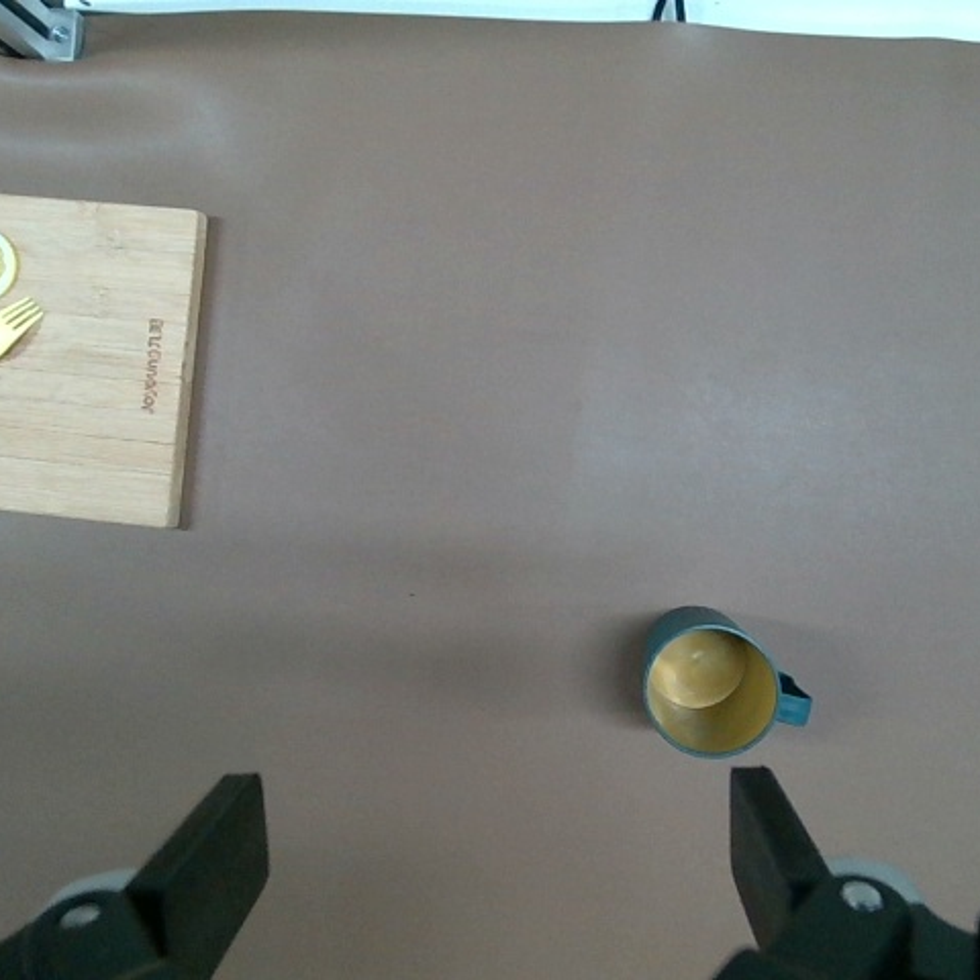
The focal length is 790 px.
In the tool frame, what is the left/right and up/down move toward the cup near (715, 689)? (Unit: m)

Go 0.130 m right and 0.127 m down.

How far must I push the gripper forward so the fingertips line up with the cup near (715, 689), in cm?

About 39.0 cm along the axis.

